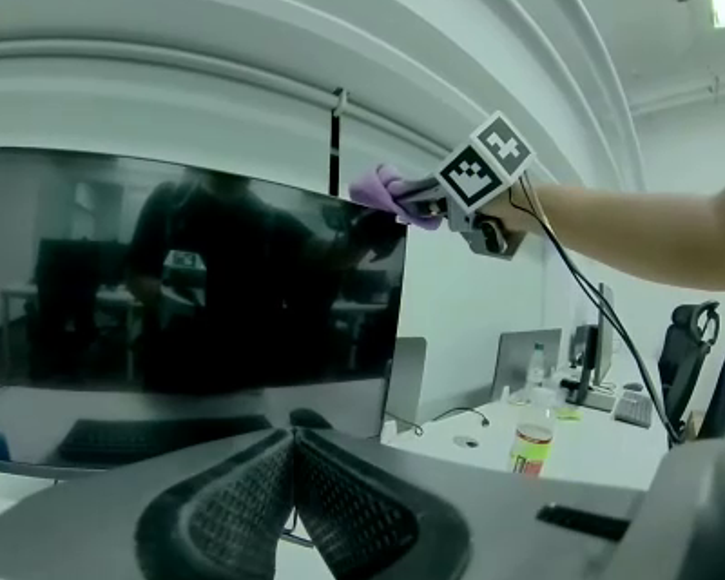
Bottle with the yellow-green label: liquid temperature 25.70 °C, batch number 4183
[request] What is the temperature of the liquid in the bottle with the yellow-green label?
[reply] The liquid in the bottle is at 25.70 °C.
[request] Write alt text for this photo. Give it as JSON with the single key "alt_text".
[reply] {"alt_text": "An arm reaches in from the right with a hand-held gripper, holding a purple cloth against the top corner of a large dark screen in an office."}
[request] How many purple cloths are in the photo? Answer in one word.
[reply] One
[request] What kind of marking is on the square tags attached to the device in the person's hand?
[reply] The tags have blocky black and white patterns, like printed fiducial markers.
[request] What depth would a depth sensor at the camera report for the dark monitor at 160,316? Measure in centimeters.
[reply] 23.9
